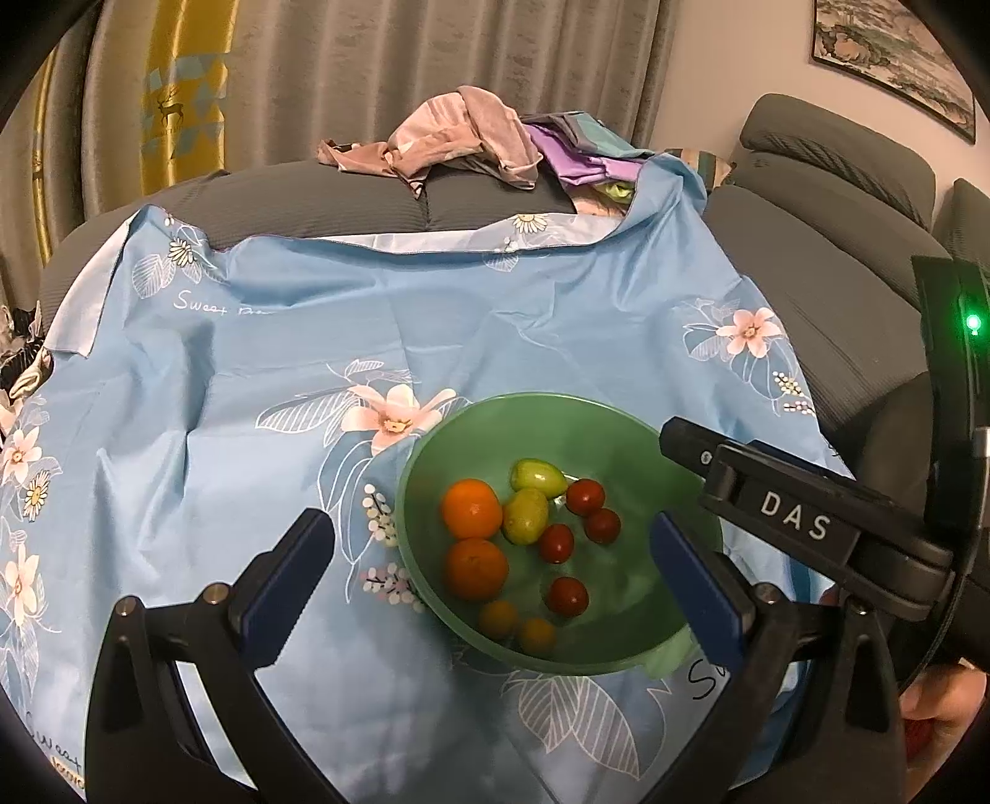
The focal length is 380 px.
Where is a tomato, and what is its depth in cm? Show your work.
Position in the image: (586, 495)
Edge pixels: (566, 506), (602, 487)
Size in pixels = √((602 − 566)² + (506 − 487)²) = 41 px
Real size ≈ 3.2 cm
Distance = focal length × real size / size in pixels = 380 × 3.2 / 41 = 29.7 cm
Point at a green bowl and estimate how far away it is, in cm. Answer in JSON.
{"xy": [630, 623], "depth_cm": 22.2}
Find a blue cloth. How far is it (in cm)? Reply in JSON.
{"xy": [218, 394], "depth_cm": 32.9}
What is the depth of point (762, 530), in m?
0.085
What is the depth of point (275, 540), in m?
0.240
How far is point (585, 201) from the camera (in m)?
0.628
